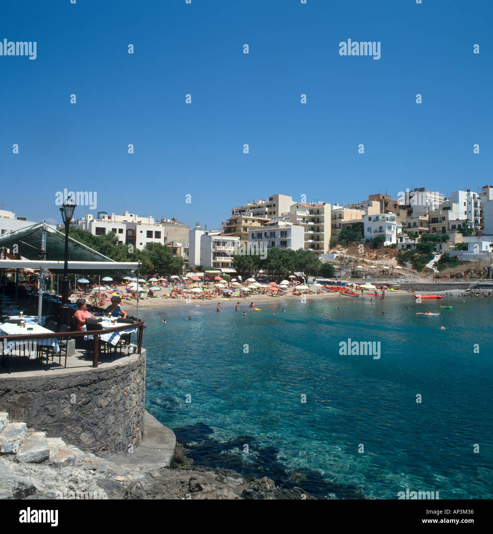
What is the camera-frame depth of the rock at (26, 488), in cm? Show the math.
Opposite edges: (12, 489), (37, 489)
True span across the line of sight ≈ 36.1 cm
Span in pixels = 37 - 12 = 25 px
Focal length ≈ 380 px
Depth = focal length · true span / span in pixels = 380 · 36.1 / 25 = 548.7 cm
